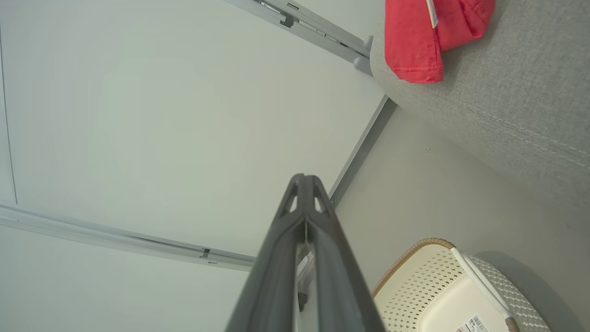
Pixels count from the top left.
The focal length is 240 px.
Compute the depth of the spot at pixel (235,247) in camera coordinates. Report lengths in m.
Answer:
1.125 meters
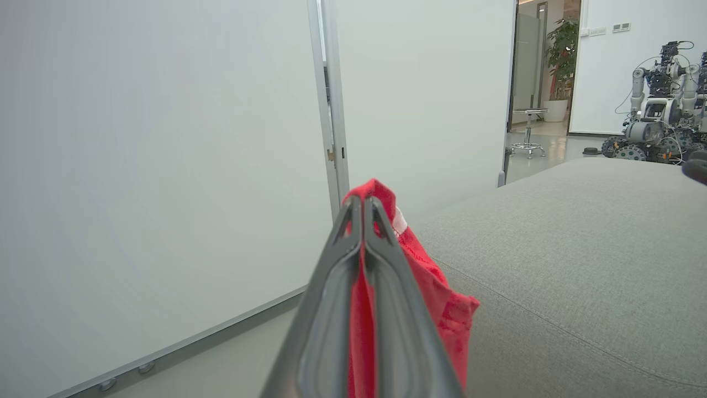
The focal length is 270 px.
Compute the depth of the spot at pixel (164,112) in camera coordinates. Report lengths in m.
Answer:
0.584 meters
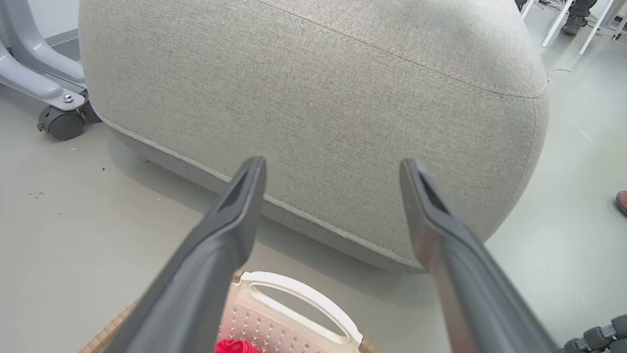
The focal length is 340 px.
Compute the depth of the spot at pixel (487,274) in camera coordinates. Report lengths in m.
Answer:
0.067 meters
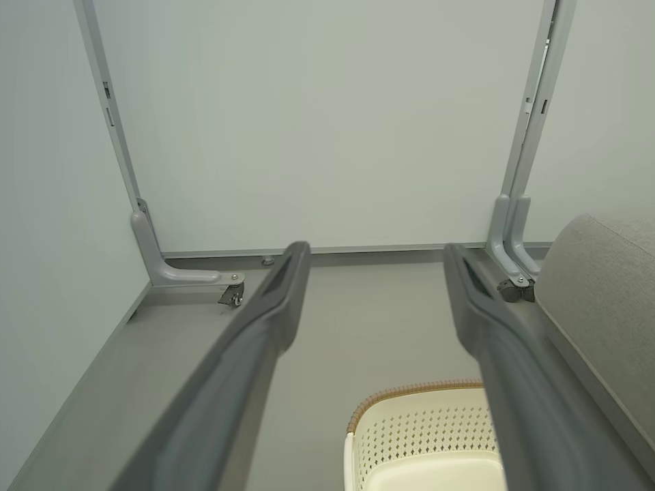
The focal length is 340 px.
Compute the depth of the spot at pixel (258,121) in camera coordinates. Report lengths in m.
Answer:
0.796 meters
